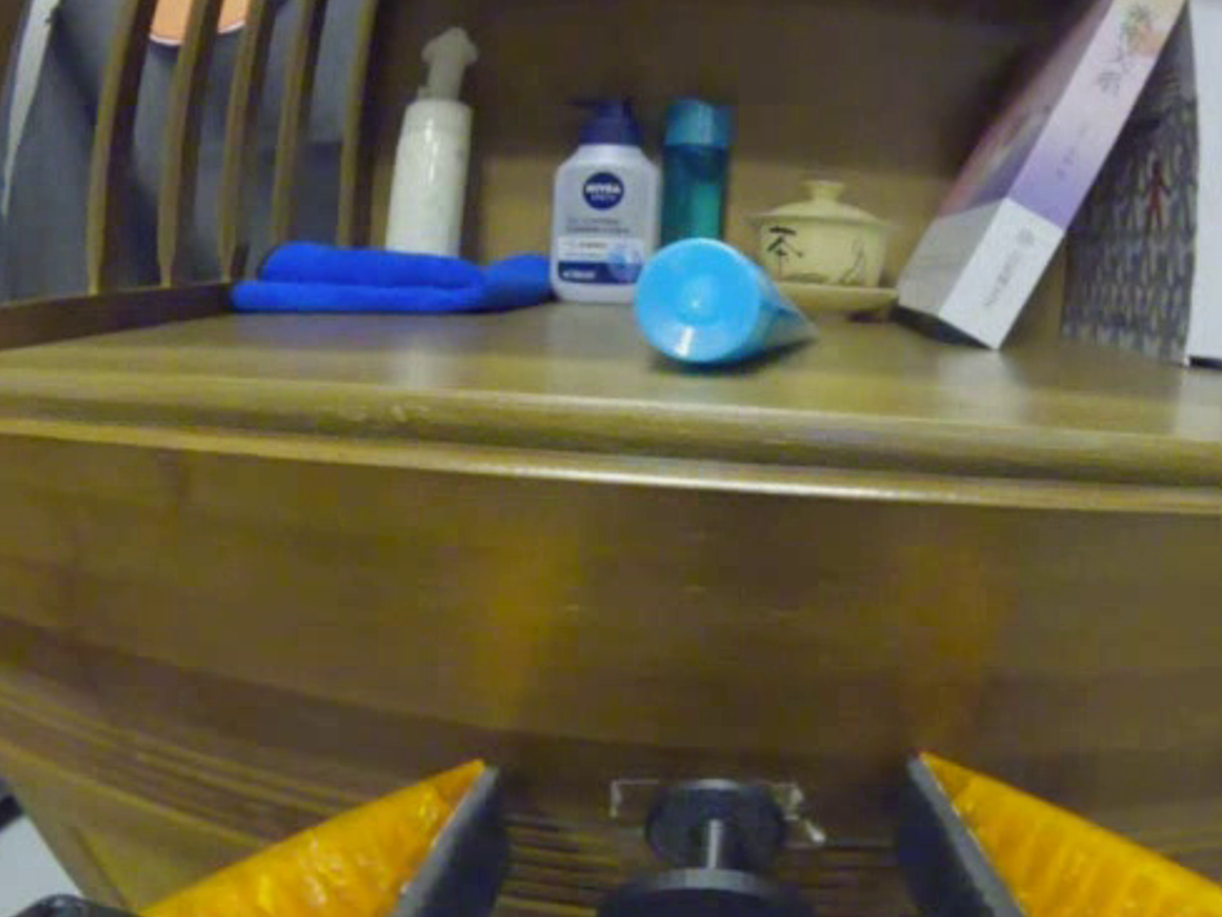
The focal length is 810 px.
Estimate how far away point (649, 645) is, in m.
0.13
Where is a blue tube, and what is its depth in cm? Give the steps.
Location: (714, 316)
Edges: (638, 326), (771, 281)
Size in pixels = √((771 - 638)² + (326 - 281)²) = 140 px
Physical size ≈ 3.3 cm
Distance = focal length × physical size / size in pixels = 810 × 3.3 / 140 = 19.1 cm
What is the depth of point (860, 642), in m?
0.13
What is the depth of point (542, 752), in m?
0.14
